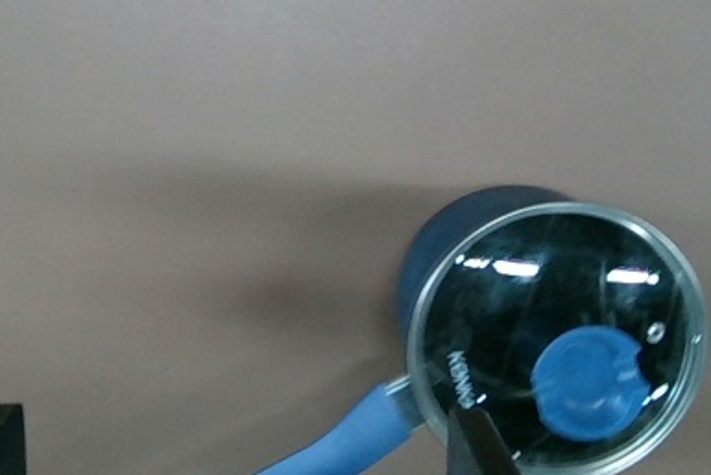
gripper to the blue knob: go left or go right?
right
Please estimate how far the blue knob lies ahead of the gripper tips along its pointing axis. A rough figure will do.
approximately 199 millimeters
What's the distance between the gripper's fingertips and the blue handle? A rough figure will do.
approximately 287 millimeters
